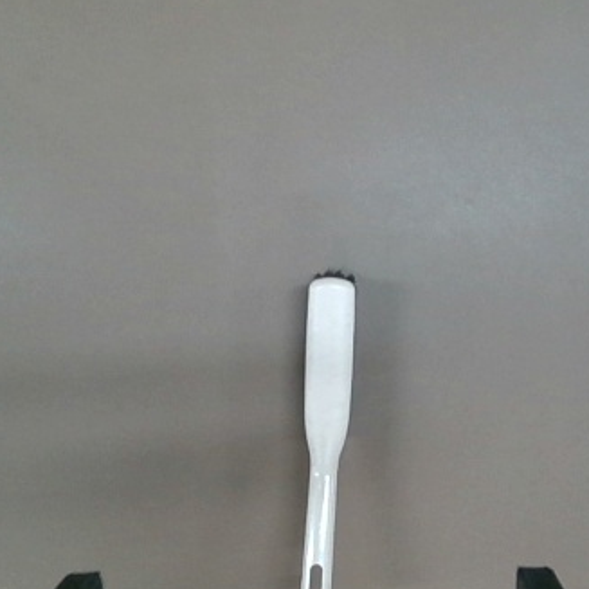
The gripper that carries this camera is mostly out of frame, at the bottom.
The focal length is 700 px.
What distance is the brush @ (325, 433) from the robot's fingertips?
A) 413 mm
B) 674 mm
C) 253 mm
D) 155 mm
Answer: A
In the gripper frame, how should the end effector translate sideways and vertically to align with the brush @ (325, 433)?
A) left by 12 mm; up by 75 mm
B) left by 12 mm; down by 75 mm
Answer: B
